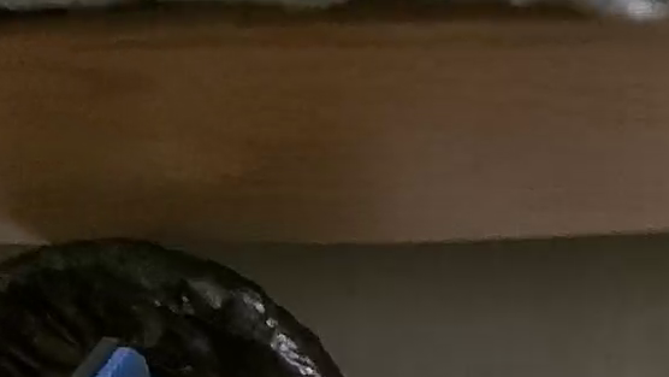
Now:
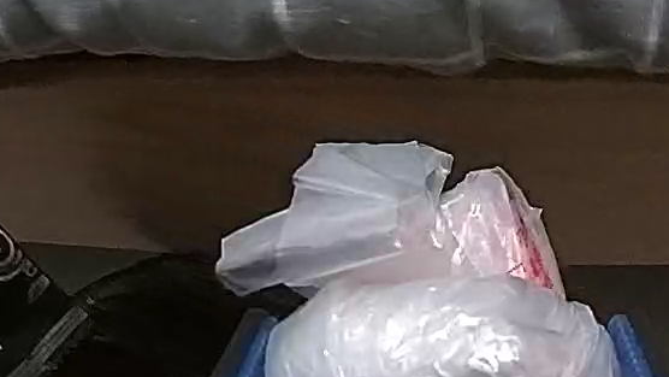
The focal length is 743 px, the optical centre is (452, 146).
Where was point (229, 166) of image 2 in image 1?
[94, 139]
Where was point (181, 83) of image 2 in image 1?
[35, 42]
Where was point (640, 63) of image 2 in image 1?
out of view
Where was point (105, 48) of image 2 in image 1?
out of view
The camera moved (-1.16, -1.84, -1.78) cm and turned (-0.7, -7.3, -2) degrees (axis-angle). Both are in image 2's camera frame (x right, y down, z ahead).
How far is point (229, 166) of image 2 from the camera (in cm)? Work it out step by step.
In image 1: (94, 139)
Lens distortion: too large to triangulate
Depth: about 29.7 cm
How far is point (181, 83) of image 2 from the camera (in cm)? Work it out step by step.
In image 1: (35, 42)
Lens distortion: too large to triangulate
Depth: about 24.3 cm
